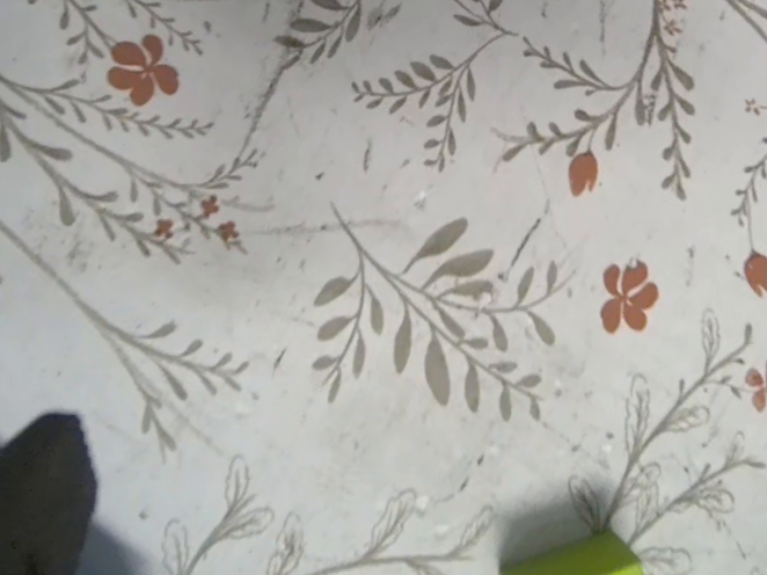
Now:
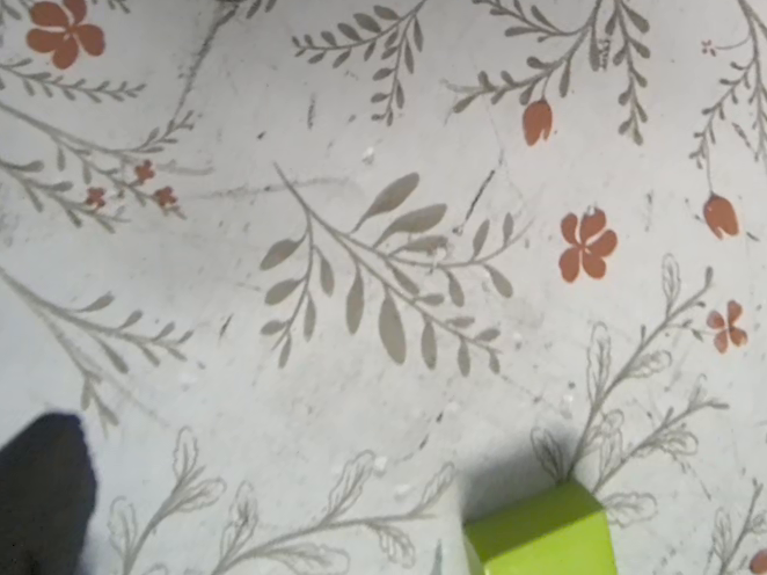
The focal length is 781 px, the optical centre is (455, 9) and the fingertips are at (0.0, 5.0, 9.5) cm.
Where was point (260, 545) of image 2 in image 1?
out of view
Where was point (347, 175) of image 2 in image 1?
[399, 218]
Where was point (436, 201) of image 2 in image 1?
[483, 246]
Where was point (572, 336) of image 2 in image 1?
[612, 387]
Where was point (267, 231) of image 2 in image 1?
[321, 268]
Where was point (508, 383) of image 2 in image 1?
[547, 429]
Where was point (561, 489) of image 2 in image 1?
[598, 539]
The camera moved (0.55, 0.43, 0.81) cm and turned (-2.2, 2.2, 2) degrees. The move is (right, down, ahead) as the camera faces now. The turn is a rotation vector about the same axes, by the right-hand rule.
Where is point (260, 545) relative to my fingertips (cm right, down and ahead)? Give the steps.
Match in image 1: out of view, so can't triangulate
Depth by eye ≈ 16.5 cm
Right of the camera ≈ -4.1 cm
Down from the camera ≈ 10.6 cm
Offset = (right, down, depth) − fingertips = (-4.1, 10.6, 16.5) − (0.0, 5.0, 9.5) = (-4.1, 5.6, 7.0) cm
Between the fingers? no
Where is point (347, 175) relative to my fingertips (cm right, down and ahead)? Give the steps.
Match in image 1: (399, 218)
Lens distortion: small
Without the rotation = (399, 218) rotated by (2.2, -2.2, -2) degrees = (376, 189)
Shift in x = 376 − 347 = 29 px
Pixels from centre = 376 − 455 = -79 px
Depth = (focal length × move right − pixels from centre × move ahead) / shift = (781 × 0.55 − (-79) × 0.81) / 29 = (429.55 − (-63.99)) / 29 = 493.54 / 29 = 17.0 cm
Right of the camera ≈ -2.4 cm
Down from the camera ≈ 3.4 cm
Offset = (right, down, depth) − fingertips = (-2.4, 3.4, 17.0) − (0.0, 5.0, 9.5) = (-2.4, -1.6, 7.5) cm
Between the fingers? no
